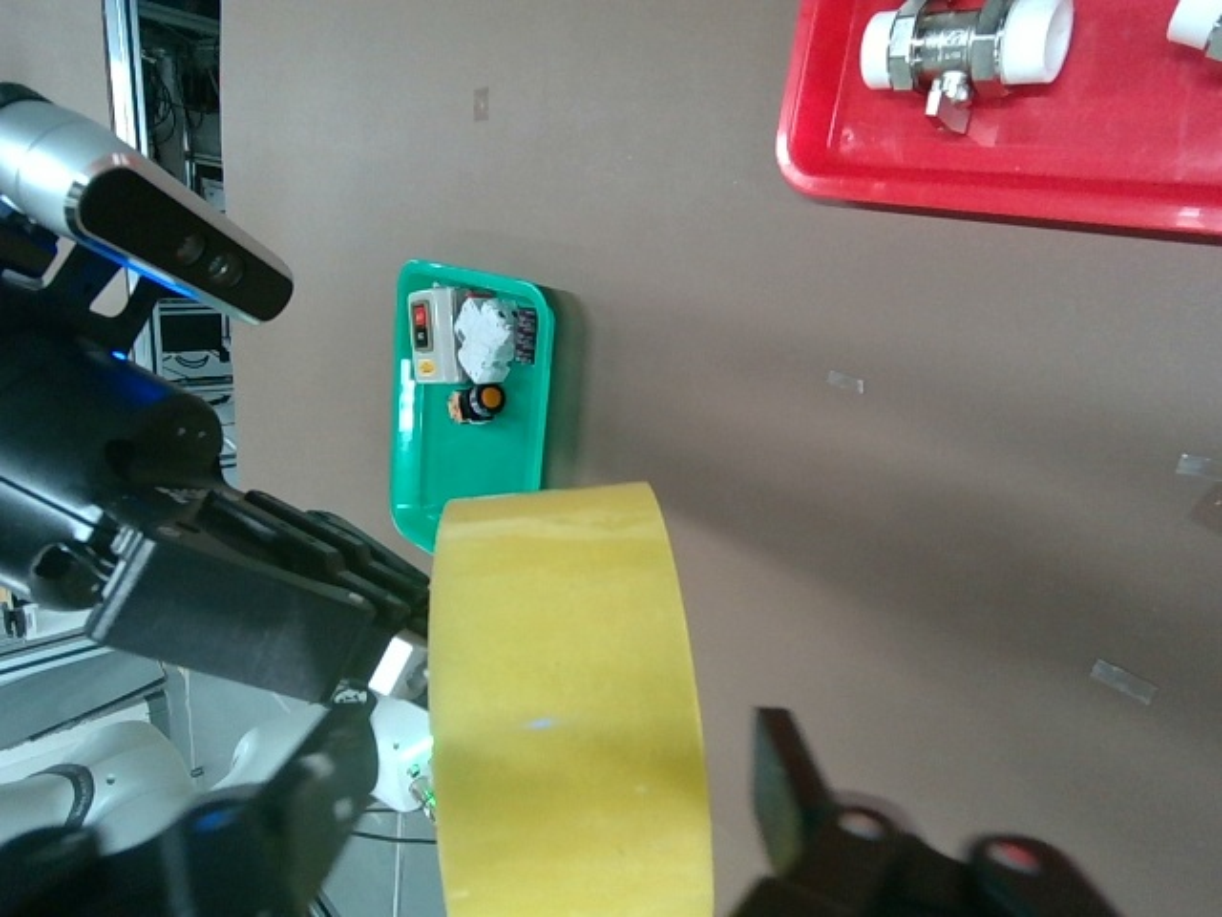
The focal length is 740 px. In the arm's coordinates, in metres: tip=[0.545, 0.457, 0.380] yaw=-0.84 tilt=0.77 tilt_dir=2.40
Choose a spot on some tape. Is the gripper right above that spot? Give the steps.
Tape: at (569, 782)
Going straight down, the gripper lands at: (1043, 471)
Gap right in the image ~ 0.026 m (measured in the arm's xy plane; from this camera angle, the point appears left of the landing spot)
Gap up in the image ~ 0.011 m (measured in the arm's xy plane; from this camera angle, the point appears below the landing spot)
Image right, in the arm's axes = (cos(yaw), sin(yaw)) = (cos(-0.84), sin(-0.84)) = (0.667, -0.745)
Image up, in the arm's axes = (-sin(yaw), cos(yaw)) = (0.745, 0.667)
Move = gap right * image right + gap up * image up = 0.026 * (0.667, -0.745) + 0.011 * (0.745, 0.667) = (0.026, -0.012) m
Target = tip + move = (0.545, 0.457) + (0.026, -0.012) = (0.571, 0.445) m
Distance to move = sqrt(0.026**2 + (-0.012)**2) = 0.029 m
Lined up (within 0.02 m)? 0.029 >= 0.02, so no
